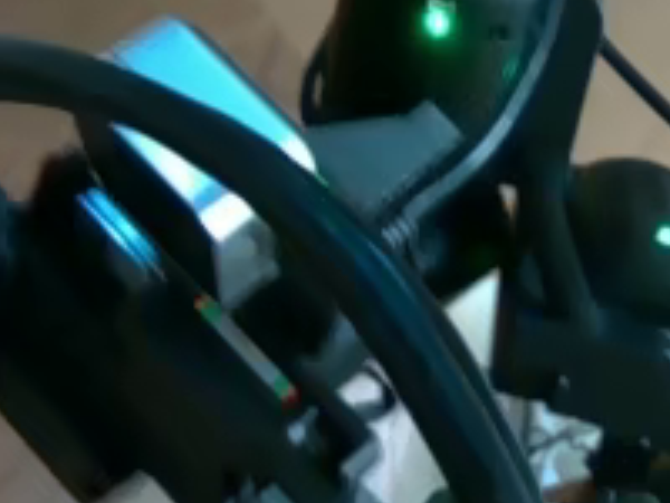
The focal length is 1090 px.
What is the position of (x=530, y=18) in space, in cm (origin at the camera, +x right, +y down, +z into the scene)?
(4.8, -5.7, 25.8)

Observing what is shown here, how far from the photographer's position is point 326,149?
10.86 inches

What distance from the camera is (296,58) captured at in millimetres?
933

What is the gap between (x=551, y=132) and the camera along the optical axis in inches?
10.89

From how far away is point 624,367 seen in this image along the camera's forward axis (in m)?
0.279

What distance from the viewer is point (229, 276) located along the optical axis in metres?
0.206

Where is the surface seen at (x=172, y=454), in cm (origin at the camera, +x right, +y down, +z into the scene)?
(-3.3, 4.3, 25.1)

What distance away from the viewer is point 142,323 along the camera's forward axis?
0.800 ft

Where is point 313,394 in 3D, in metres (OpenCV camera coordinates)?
(-0.003, 0.031, 0.245)

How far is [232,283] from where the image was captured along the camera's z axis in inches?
8.17

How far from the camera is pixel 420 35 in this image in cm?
26.1

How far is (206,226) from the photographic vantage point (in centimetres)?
19.7
